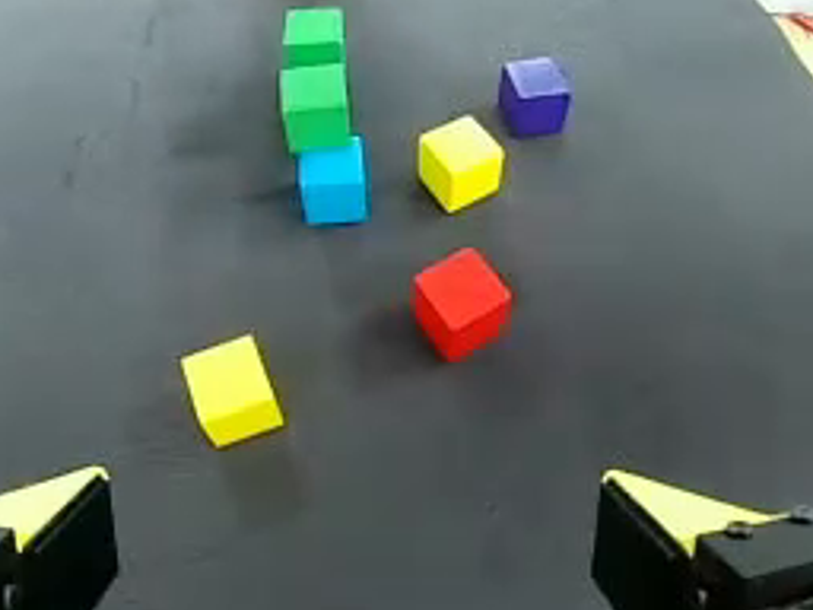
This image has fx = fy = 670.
Query: Horizontally in the photo, is the path from the yellow cube at x=227, y=379 to the purple cube at x=535, y=87 to the right or to the left?
Result: right
Query: On screen, must the yellow cube at x=227, y=379 move down or up to reach the blue cube at x=331, y=173?
Result: up
Query: If the blue cube at x=331, y=173 marks the destination, how far should the green cube at x=309, y=93 travel left/right, up/down and forward/back as the camera sees it? Give it in centimeters.
Result: 1.0 right, 3.7 down and 0.7 forward
